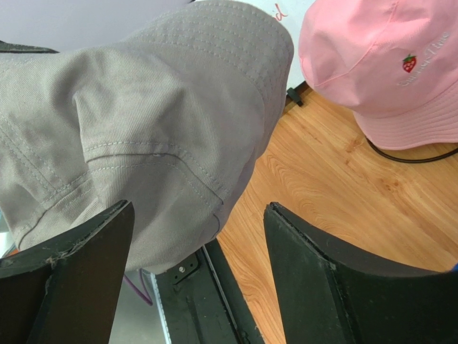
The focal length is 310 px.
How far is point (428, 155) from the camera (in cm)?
41.6
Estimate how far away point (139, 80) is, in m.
0.169
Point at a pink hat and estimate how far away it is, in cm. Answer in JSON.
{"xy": [403, 59], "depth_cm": 28.9}
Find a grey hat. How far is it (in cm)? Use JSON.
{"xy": [134, 120], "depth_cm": 16.1}
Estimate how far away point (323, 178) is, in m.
0.497
